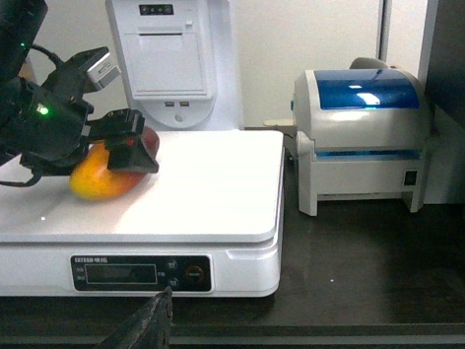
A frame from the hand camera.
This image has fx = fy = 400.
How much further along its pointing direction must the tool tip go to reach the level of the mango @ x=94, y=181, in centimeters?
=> 27
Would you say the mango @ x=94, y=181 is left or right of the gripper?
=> left
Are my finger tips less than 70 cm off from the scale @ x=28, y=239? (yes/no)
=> Yes
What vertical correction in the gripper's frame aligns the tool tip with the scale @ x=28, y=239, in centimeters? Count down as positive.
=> 13
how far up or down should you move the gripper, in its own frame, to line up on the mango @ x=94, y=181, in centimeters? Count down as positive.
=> 10
